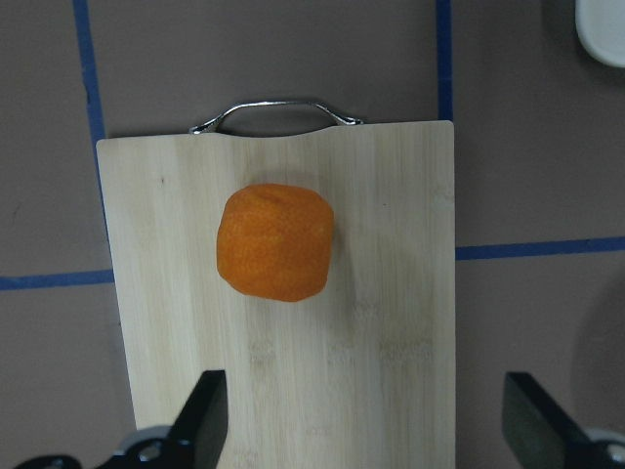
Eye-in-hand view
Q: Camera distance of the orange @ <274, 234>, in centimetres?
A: 25.4 centimetres.
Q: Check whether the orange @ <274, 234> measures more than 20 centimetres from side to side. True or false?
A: False.
